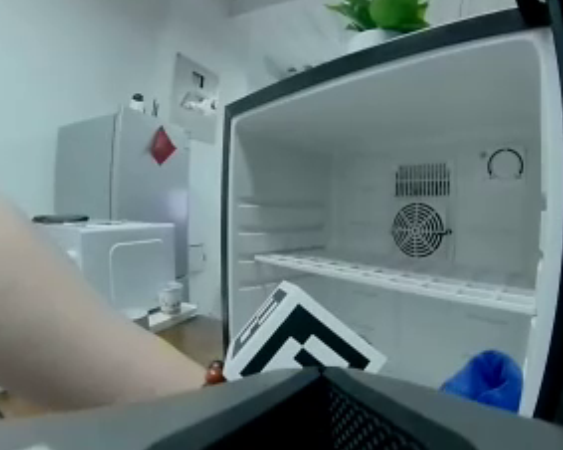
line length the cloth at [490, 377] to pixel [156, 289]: 87.6 centimetres
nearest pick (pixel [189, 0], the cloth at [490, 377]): The cloth at [490, 377]
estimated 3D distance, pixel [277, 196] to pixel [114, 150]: 116.6 centimetres
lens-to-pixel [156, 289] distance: 87.3 centimetres
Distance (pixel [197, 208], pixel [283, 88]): 216.0 centimetres
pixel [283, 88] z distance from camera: 32.5 centimetres
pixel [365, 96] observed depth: 28.5 centimetres
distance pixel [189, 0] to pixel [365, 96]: 254.7 centimetres
